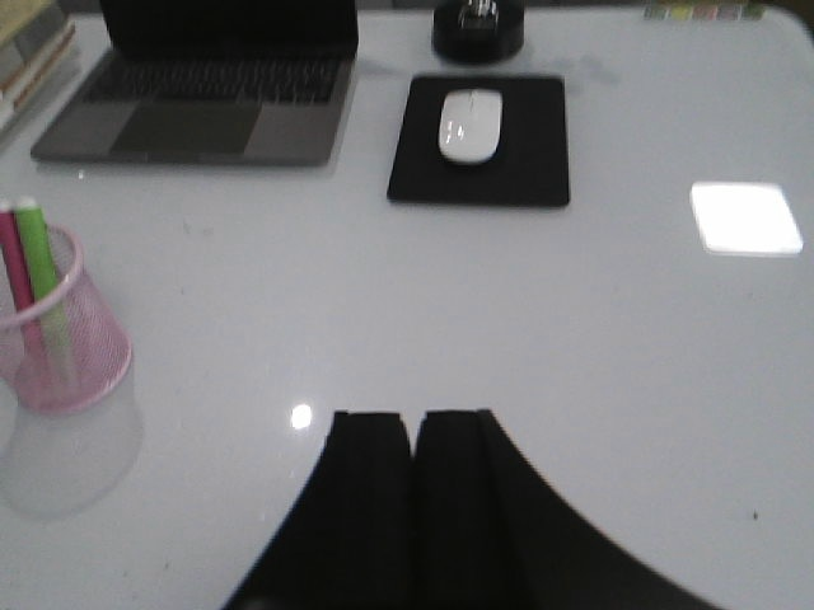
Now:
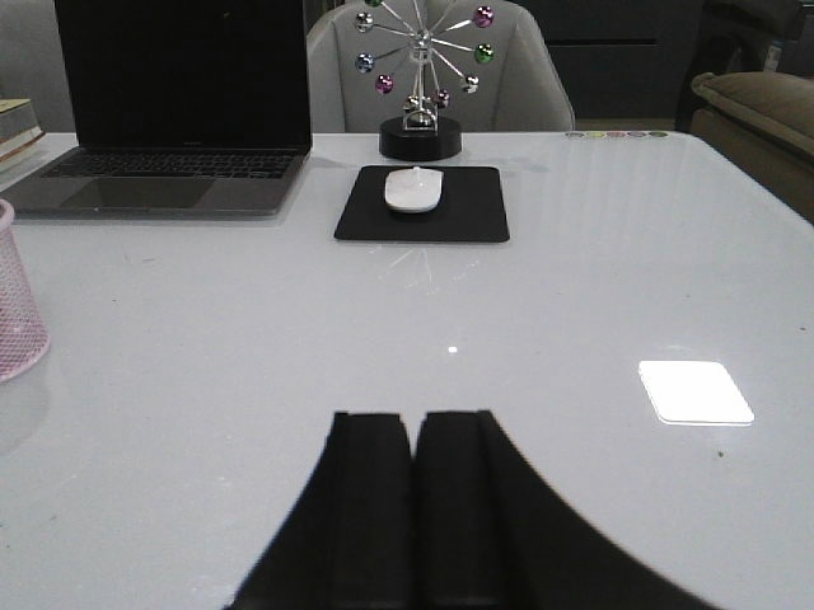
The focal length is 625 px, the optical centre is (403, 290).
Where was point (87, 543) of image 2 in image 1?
[199, 585]
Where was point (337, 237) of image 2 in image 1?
[391, 196]
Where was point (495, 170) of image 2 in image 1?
[560, 85]
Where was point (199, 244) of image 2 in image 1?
[253, 206]
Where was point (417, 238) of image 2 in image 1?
[474, 199]
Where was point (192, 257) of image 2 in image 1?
[248, 226]
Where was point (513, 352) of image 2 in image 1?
[567, 370]
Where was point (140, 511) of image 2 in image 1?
[238, 553]
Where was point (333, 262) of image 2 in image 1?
[389, 234]
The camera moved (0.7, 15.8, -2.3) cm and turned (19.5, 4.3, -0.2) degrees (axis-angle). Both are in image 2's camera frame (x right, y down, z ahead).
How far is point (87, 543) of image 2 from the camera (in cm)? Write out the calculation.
Match in image 1: (199, 585)
Lens distortion: small
Without the rotation = (199, 585) rotated by (-19.5, -4.3, 0.2) degrees = (77, 927)
Disparity in y = 927 - 543 = 384 px
Pixels from centre = 927 - 290 = 637 px
Depth = (focal length * move down - pixels from centre * move ahead) / disparity = (625 * 15.8 - 637 * (-2.3)) / 384 = (9875 - (-1465.1)) / 384 = 11340.1 / 384 = 29.5 cm
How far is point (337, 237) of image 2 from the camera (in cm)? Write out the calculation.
Match in image 1: (391, 196)
Lens distortion: small
Without the rotation = (391, 196) rotated by (-19.5, -4.3, 0.2) degrees = (343, 411)
Disparity in y = 411 - 237 = 174 px
Pixels from centre = 411 - 290 = 121 px
Depth = (focal length * move down - pixels from centre * move ahead) / disparity = (625 * 15.8 - 121 * (-2.3)) / 174 = (9875 - (-278.3)) / 174 = 10153.3 / 174 = 58.4 cm
